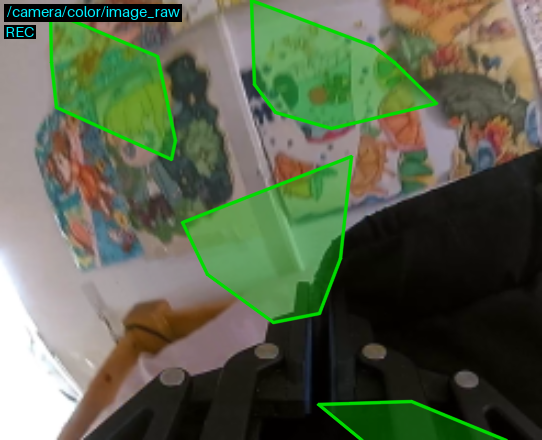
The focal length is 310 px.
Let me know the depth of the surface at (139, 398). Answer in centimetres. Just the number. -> 6.0
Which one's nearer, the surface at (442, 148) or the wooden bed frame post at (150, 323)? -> surface at (442, 148)
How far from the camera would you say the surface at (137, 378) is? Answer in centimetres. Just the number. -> 35.8
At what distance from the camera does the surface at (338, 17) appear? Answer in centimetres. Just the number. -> 38.8
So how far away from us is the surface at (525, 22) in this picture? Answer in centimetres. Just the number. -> 32.0
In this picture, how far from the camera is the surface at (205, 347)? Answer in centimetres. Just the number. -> 37.2
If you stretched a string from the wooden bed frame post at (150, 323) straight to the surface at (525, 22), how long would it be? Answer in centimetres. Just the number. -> 92.4
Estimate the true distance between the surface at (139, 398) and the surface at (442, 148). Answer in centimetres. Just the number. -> 51.8
